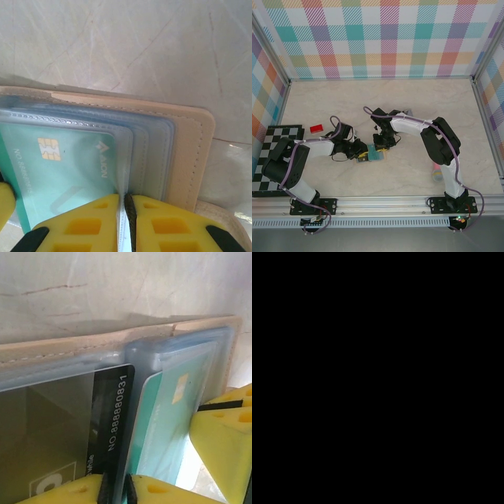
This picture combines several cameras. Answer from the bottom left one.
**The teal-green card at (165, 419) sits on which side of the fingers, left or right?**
right

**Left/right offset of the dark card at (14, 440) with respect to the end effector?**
left 2.4 cm

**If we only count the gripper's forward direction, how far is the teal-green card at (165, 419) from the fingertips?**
around 1.7 cm

